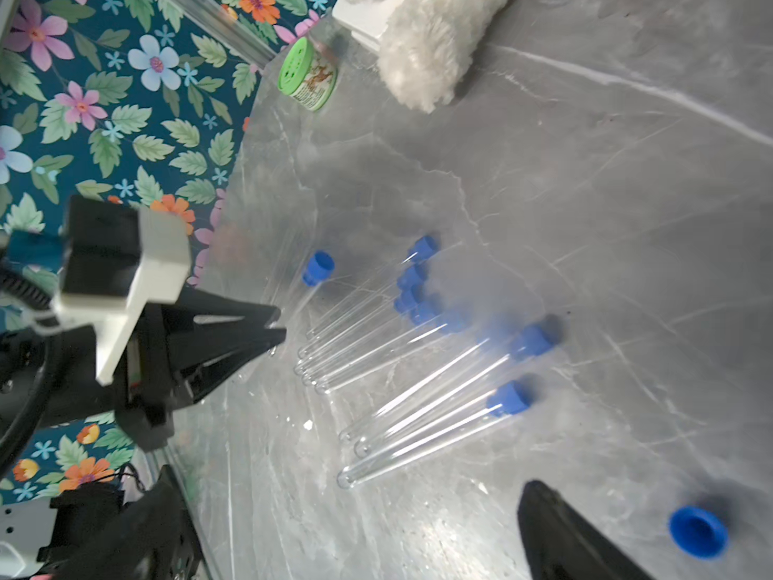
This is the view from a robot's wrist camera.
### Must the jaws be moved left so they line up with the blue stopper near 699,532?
no

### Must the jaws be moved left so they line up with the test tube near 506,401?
no

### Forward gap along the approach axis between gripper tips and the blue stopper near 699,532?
2.1 centimeters

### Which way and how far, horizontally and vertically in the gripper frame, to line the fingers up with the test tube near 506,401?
9.0 centimeters right, 4.5 centimeters down

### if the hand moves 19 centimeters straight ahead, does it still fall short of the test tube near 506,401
no

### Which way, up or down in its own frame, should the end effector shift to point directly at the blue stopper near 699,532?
down

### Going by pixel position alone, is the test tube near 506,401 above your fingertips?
yes

